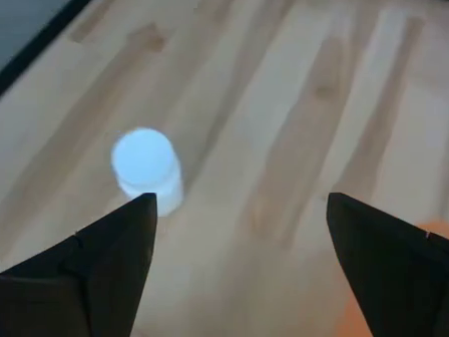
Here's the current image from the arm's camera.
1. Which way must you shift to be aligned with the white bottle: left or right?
Going by the photo, left.
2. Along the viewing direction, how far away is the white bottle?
18.9 cm.
